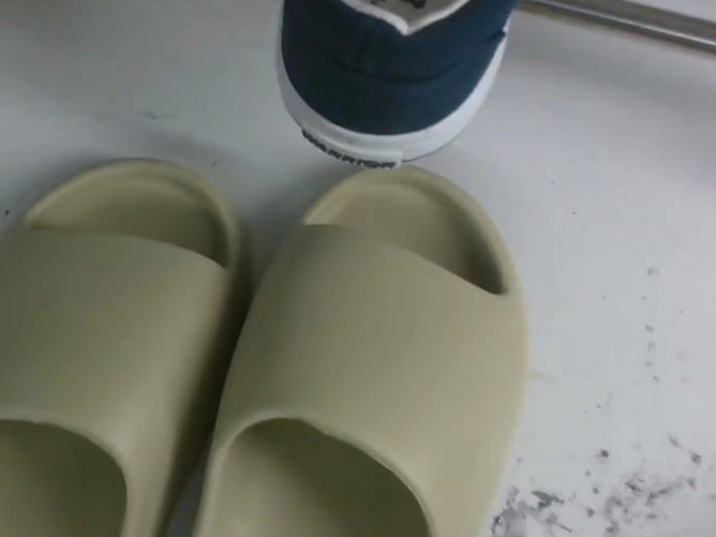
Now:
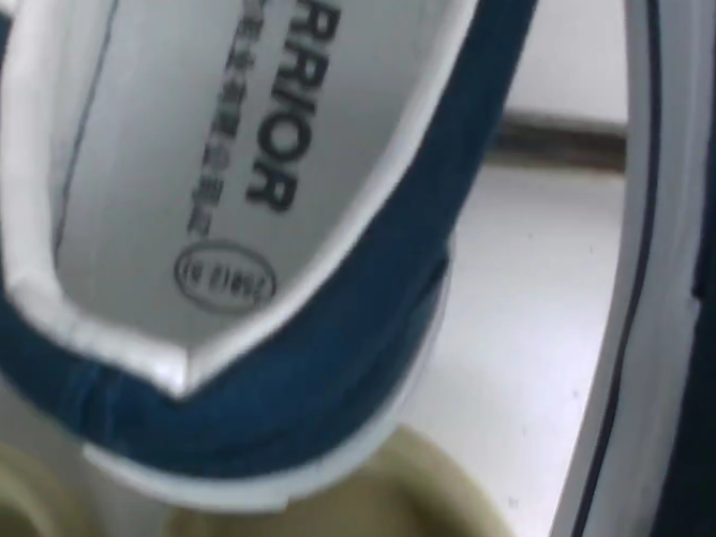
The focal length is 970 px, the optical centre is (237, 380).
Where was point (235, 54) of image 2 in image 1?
out of view
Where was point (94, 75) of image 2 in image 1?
out of view
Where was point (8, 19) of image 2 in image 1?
out of view
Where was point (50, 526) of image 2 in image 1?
[225, 220]
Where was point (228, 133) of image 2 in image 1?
out of view
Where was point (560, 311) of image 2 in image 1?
[546, 133]
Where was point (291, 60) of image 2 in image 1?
out of view
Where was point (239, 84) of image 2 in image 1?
out of view
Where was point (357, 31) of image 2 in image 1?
out of view
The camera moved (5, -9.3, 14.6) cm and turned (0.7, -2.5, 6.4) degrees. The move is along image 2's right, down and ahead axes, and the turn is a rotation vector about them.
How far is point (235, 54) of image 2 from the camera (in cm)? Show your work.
Same point in image 1: out of view, so can't triangulate
Estimated depth ~ 15.8 cm
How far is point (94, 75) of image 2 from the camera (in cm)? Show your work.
Same point in image 1: out of view, so can't triangulate
Estimated depth ~ 15.9 cm
